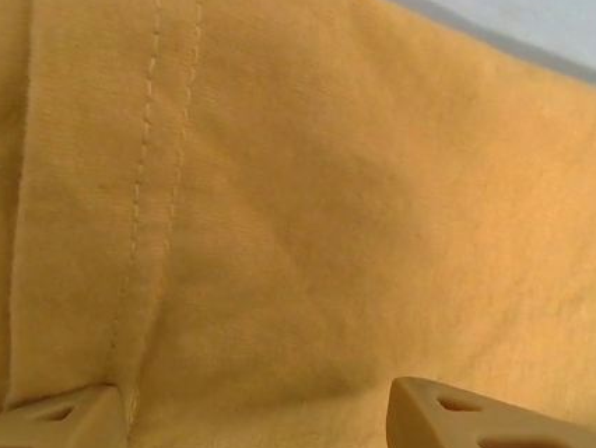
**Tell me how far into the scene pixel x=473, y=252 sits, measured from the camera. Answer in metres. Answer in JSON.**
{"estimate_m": 0.118}

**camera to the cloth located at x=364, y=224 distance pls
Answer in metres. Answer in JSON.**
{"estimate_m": 0.104}

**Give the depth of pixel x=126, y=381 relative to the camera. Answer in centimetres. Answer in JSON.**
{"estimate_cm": 9.0}

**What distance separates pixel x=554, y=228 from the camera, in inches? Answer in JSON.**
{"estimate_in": 5.0}

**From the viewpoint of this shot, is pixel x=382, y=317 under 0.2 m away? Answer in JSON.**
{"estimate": true}

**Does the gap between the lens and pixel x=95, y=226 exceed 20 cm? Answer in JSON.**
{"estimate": false}

